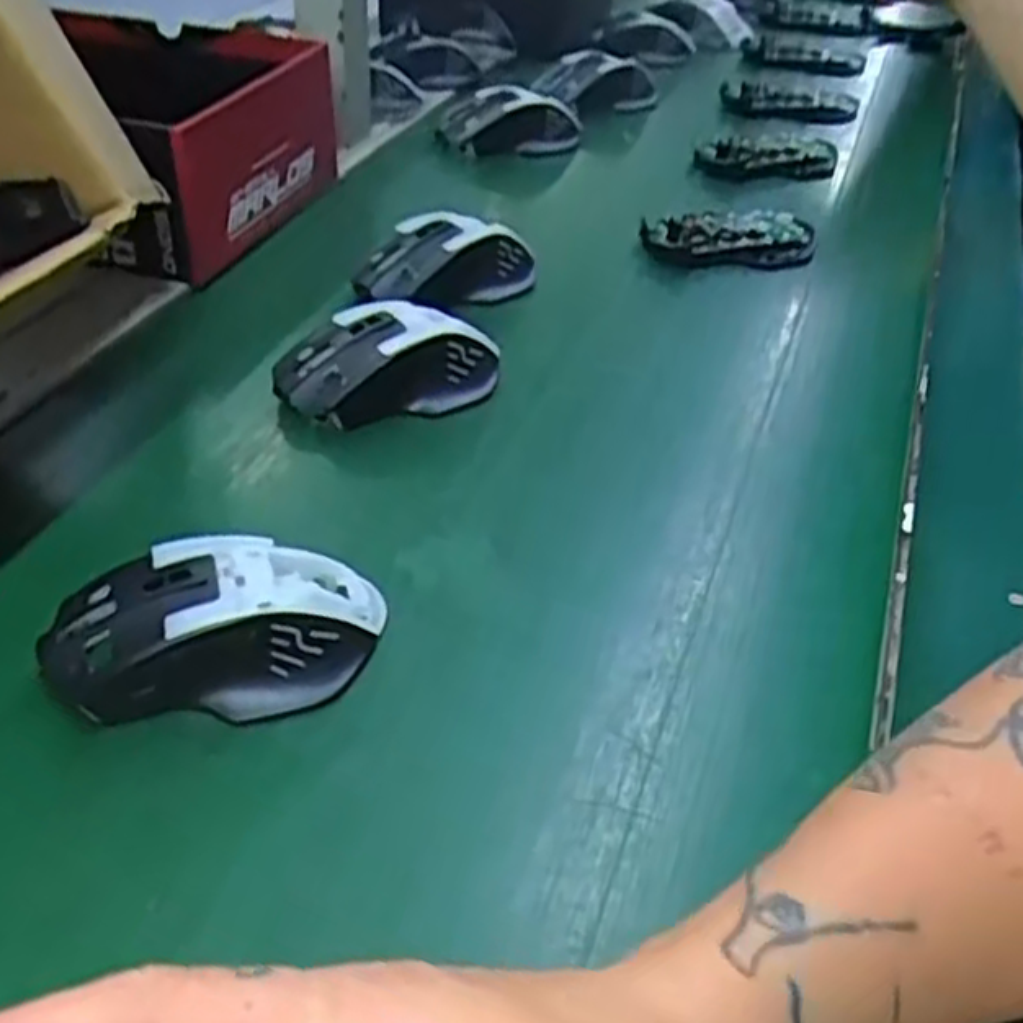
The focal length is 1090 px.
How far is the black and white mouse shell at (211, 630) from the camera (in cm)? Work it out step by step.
Edges: (41, 635), (382, 635)
Physical size ~ 11.8 cm
Size in the image = 382 - 41 = 341 px
Distance = focal length * physical size / size in the image = 1090 * 11.8 / 341 = 37.7 cm
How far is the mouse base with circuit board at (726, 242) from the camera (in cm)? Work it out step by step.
Edges: (639, 239), (815, 239)
Physical size ~ 11.0 cm
Size in the image = 815 - 639 = 176 px
Distance = focal length * physical size / size in the image = 1090 * 11.0 / 176 = 68.1 cm
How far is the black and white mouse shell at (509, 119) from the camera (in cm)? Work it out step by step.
Edges: (436, 129), (582, 129)
Physical size ~ 10.9 cm
Size in the image = 582 - 436 = 146 px
Distance = focal length * physical size / size in the image = 1090 * 10.9 / 146 = 81.4 cm
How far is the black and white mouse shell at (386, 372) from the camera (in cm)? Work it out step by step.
Edges: (272, 385), (499, 350)
Physical size ~ 11.1 cm
Size in the image = sqrt((499 - 272)**2 + (385 - 350)**2) = 230 px
Distance = focal length * physical size / size in the image = 1090 * 11.1 / 230 = 52.6 cm
